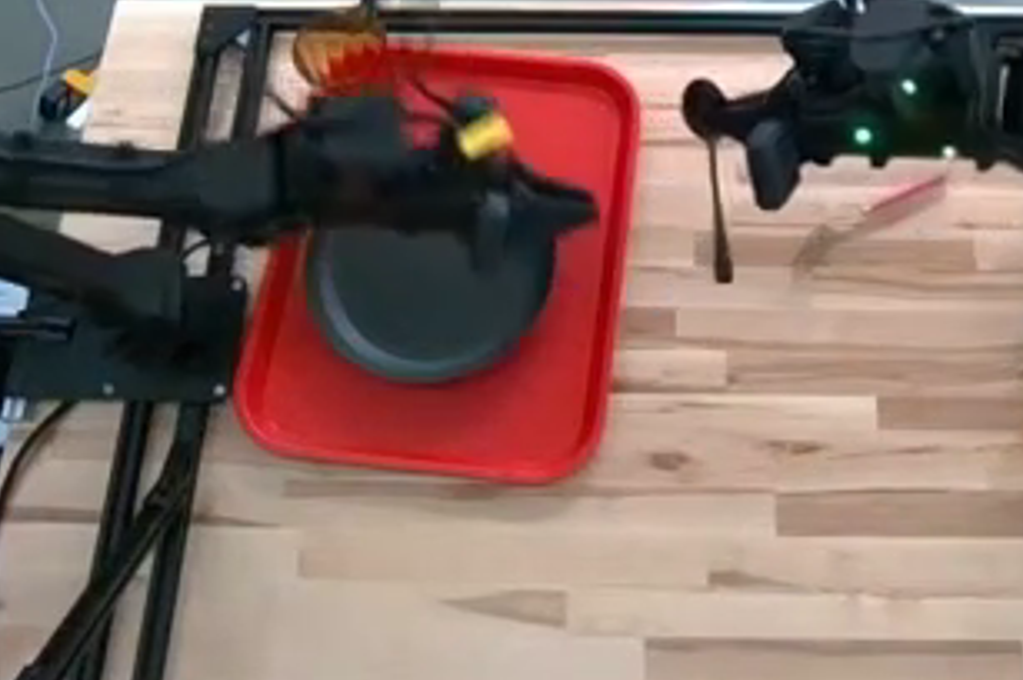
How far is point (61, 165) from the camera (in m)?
0.705
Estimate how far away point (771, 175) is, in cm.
71.5
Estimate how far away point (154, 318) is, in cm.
89.4
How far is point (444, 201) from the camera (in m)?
0.787
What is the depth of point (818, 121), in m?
0.754
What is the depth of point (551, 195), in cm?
84.7
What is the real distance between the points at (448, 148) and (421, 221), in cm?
6.1
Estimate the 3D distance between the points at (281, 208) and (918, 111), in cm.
44.5
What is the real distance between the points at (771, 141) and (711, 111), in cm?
11.9
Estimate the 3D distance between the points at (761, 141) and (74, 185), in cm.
45.7
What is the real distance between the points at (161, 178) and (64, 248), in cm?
16.8
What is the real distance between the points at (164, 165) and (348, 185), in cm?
13.1
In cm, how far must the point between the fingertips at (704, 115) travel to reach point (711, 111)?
1.3
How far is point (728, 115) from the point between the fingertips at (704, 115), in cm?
2.9
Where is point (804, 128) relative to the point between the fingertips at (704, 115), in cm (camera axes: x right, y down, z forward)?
6.6, 1.4, -7.0
